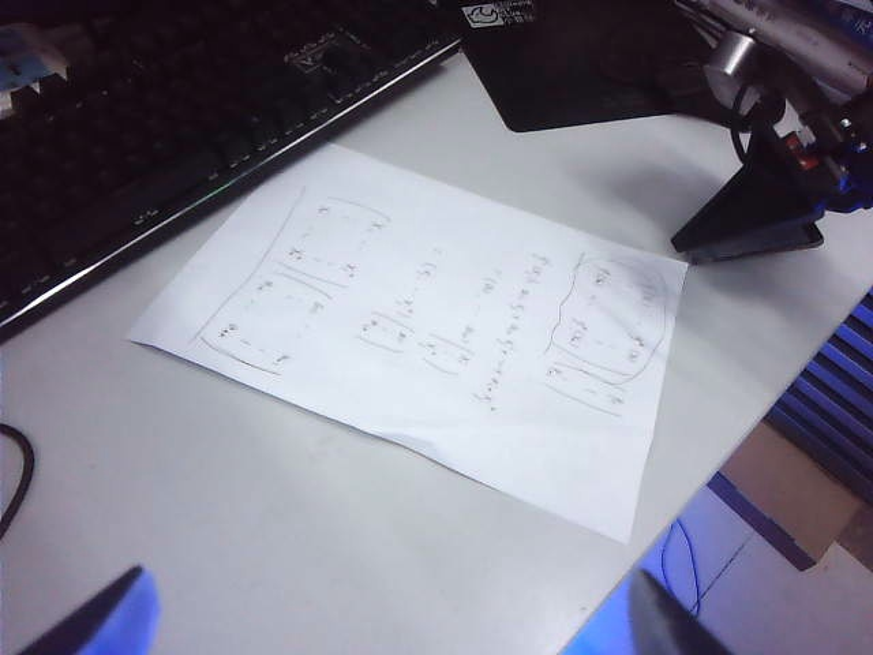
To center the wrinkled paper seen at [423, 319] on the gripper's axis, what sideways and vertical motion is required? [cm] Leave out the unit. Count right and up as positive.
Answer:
[-0.9, -10.1]
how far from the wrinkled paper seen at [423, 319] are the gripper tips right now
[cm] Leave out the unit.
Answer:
29.0
